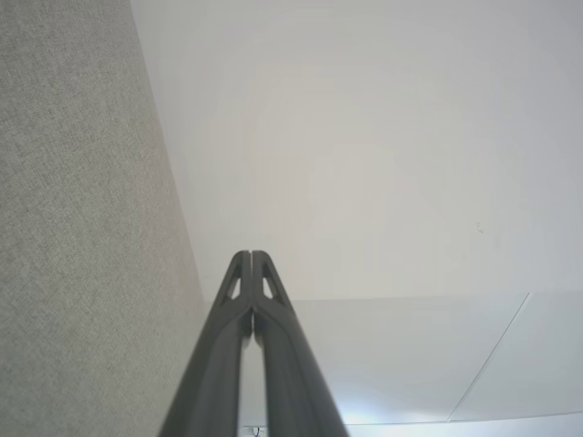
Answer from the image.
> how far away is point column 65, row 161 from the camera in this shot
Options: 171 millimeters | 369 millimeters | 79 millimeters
171 millimeters
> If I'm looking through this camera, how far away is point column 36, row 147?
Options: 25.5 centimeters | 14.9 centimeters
14.9 centimeters
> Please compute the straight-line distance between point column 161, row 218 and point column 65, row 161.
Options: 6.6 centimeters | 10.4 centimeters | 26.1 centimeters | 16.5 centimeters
16.5 centimeters
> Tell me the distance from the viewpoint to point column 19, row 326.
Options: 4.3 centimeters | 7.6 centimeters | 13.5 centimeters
13.5 centimeters
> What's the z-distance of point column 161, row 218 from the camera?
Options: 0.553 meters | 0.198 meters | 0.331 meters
0.331 meters
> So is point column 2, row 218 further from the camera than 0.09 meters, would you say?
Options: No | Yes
Yes
